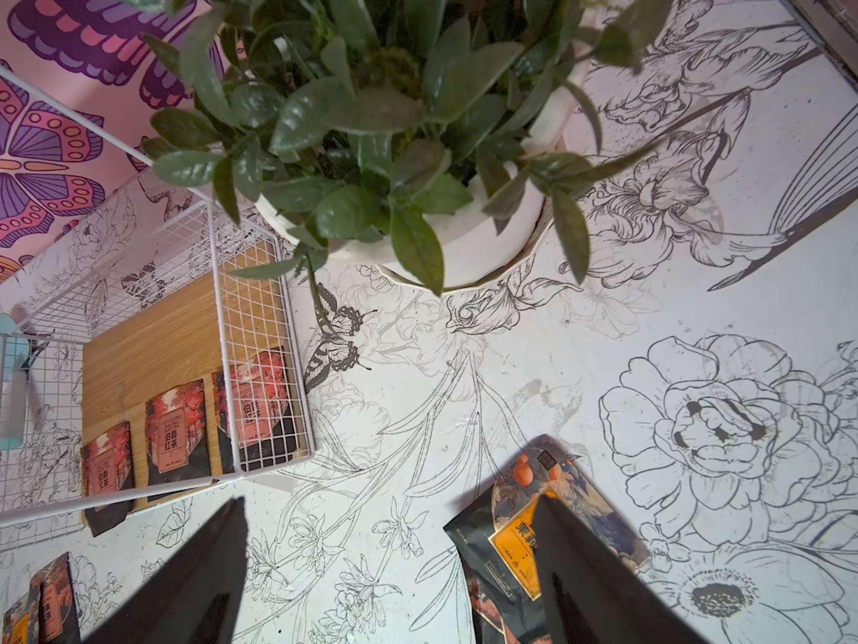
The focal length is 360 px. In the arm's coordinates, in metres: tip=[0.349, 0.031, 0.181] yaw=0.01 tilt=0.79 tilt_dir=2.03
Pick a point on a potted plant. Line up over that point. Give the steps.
Potted plant: pixel (385, 111)
Spot straight below the gripper: (490, 451)
Error right in the picture ≈ 0.007 m, ignoring height (the point only appears left of the landing spot because of the viewpoint)
Error up in the picture ≈ 0.098 m
Picture right, in the arm's axes = (cos(yaw), sin(yaw)) = (cos(0.01), sin(0.01)) = (1.000, 0.010)
Picture up, in the arm's axes = (-sin(yaw), cos(yaw)) = (-0.010, 1.000)
Move = error right × picture right + error up × picture up = 0.007 × (1.000, 0.010) + 0.098 × (-0.010, 1.000) = (0.006, 0.098) m
Goal = tip + move = (0.349, 0.031) + (0.006, 0.098) = (0.355, 0.129) m
Length of the move = √(0.006² + 0.098²) = 0.098 m
Lined up already (within 0.02 m)? 0.098 ≥ 0.02, so no
